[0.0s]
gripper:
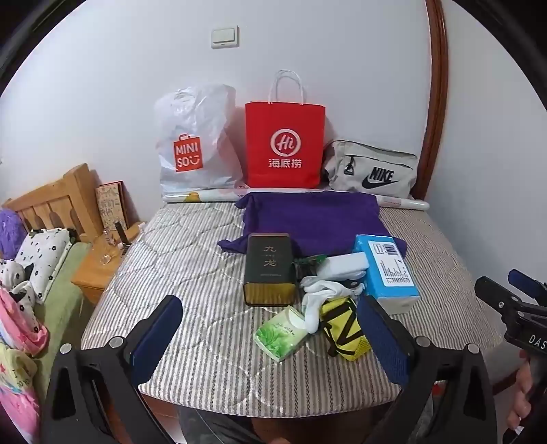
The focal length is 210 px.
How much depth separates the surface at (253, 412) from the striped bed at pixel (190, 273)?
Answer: By about 7.3 inches.
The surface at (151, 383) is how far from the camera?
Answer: Its depth is about 8.3 inches.
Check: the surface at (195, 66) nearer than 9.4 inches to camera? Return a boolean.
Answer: False
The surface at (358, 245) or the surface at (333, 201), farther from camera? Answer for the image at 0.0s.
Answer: The surface at (333, 201), by depth.
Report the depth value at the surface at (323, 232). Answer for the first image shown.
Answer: About 19.2 inches.
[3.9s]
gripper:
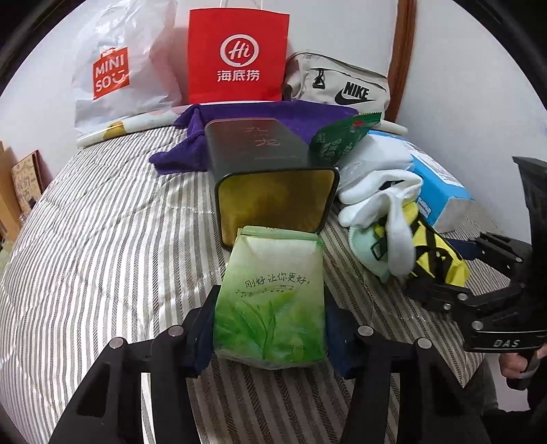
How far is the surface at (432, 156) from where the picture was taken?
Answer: Depth: 21.3 inches.
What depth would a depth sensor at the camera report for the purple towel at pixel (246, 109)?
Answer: The camera is 13.7 inches from the purple towel at pixel (246, 109).
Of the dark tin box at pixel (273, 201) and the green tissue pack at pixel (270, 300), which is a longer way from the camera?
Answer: Looks like the dark tin box.
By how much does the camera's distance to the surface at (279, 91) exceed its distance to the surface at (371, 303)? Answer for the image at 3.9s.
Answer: I'd say 11.6 inches.
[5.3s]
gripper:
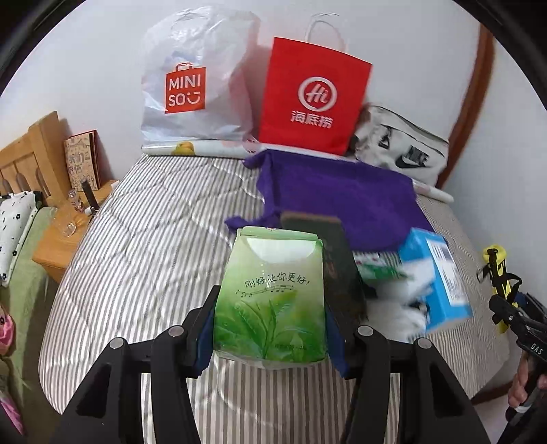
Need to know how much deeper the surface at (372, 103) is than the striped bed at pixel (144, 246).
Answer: About 6.5 inches further away.
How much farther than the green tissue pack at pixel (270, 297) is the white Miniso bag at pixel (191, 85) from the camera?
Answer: 7.8 inches more distance.
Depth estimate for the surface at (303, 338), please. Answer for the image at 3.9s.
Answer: Estimated at 3.5 inches.
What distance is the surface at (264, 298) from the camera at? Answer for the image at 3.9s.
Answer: Roughly 3.9 inches.
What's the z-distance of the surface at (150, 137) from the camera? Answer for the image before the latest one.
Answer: About 11.9 inches from the camera.
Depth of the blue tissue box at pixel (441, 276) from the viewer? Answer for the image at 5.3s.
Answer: Its depth is about 8.5 inches.
